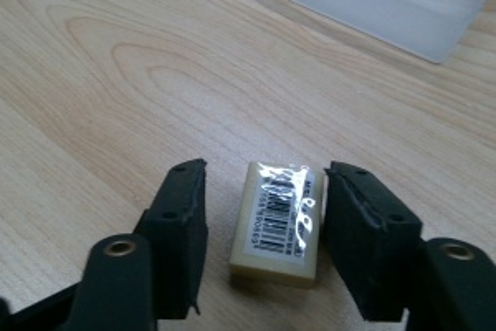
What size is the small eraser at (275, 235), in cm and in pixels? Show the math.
Physical size ≈ 3.2 cm
Endpoints: (271, 279), (284, 166)
Size in pixels = √((284 - 271)² + (279 - 166)²) = 114 px
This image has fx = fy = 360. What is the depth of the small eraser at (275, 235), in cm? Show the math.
Distance = focal length × physical size / size in pixels = 360 × 3.2 / 114 = 10.1 cm
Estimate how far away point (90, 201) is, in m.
0.116
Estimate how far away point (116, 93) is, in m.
0.138
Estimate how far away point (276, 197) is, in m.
0.103
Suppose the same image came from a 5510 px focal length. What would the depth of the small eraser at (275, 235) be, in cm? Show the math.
Distance = focal length × physical size / size in pixels = 5510 × 3.2 / 114 = 154.7 cm
